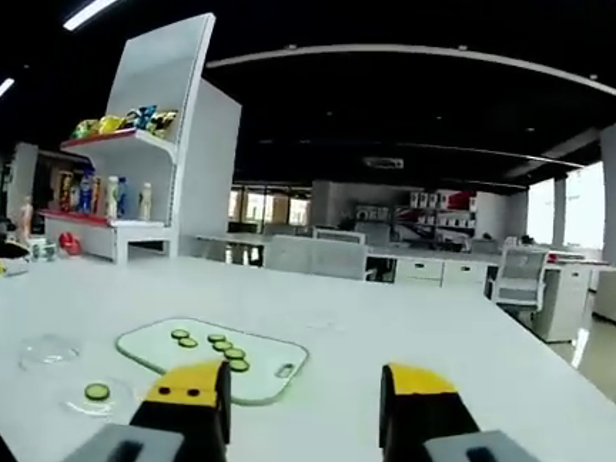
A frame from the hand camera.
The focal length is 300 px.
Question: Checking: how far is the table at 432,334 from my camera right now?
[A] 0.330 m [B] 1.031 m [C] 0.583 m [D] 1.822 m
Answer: C

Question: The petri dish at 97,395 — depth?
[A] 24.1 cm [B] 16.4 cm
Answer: A

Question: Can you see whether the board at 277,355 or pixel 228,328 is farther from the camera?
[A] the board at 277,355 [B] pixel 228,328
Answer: B

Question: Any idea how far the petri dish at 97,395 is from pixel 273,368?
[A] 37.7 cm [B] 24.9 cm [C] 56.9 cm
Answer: B

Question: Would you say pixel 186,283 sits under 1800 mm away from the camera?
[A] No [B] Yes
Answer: B

